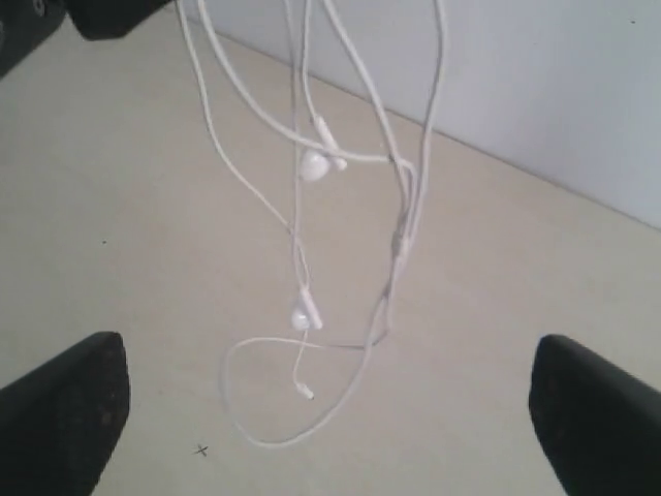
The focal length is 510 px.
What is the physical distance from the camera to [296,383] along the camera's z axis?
0.371 meters

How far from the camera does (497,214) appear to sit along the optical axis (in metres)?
0.474

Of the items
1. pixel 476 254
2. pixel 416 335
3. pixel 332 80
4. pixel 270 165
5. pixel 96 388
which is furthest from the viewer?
pixel 332 80

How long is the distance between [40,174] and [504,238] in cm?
46.7

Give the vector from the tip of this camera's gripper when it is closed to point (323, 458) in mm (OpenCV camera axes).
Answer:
(-3, 120, 218)

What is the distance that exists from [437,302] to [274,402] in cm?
15.1

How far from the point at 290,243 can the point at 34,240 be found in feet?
0.779

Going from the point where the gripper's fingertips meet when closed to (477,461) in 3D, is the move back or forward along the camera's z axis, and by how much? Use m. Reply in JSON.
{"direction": "forward", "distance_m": 0.213}

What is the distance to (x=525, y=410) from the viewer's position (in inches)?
13.94

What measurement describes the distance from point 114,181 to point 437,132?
1.132ft

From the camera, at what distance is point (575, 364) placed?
0.102m

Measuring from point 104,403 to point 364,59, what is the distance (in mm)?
518

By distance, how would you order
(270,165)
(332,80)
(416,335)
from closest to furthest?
1. (416,335)
2. (270,165)
3. (332,80)

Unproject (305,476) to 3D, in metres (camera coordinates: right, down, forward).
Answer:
(-0.015, 0.160, 0.331)

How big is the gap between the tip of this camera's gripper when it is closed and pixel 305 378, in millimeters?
267

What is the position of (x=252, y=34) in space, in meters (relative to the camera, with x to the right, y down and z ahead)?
(-0.100, -0.252, 0.667)

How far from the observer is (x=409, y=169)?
512 mm

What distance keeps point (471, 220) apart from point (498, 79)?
13.2 centimetres

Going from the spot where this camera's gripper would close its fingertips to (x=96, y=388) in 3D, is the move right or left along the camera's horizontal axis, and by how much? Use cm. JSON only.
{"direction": "left", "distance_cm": 4.7}

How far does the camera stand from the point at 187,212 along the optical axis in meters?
0.492

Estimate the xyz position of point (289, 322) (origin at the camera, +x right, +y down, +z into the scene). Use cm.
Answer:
(-3.2, 7.6, 40.7)

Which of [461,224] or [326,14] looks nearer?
[461,224]

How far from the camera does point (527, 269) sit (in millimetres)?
432

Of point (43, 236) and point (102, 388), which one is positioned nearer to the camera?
point (102, 388)

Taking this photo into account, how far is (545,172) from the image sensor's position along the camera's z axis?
1.639 feet

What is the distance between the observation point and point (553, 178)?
498 mm

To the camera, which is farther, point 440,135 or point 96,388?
point 440,135
